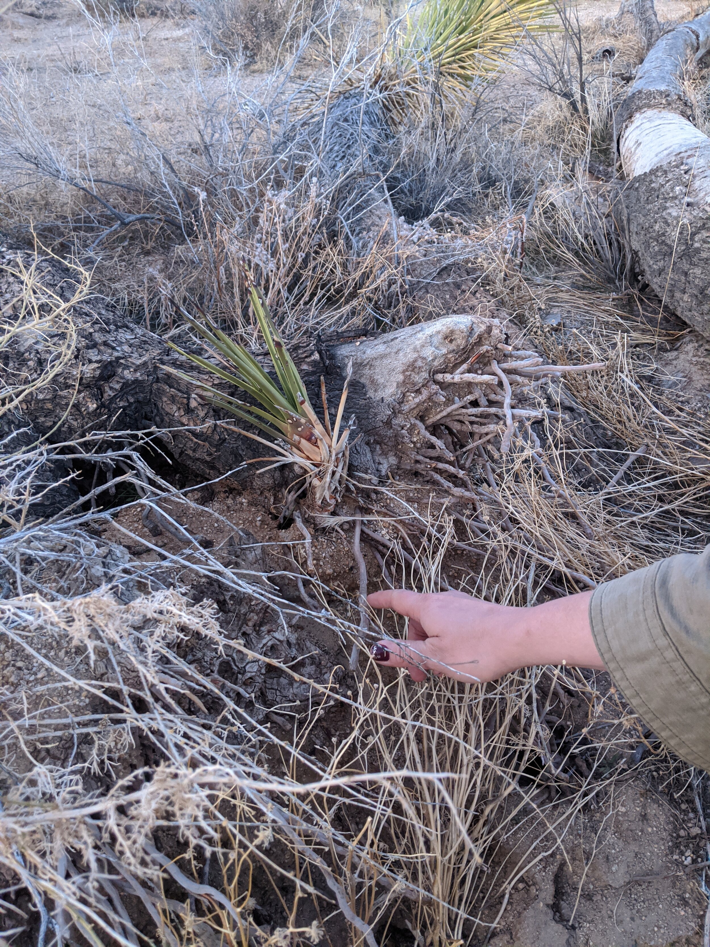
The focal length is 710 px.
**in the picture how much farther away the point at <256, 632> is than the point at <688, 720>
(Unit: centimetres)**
Approx. 25.9 cm

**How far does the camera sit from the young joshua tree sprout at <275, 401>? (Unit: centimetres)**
Approx. 80.8 cm

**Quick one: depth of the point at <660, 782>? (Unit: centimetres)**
Approx. 74.3 cm

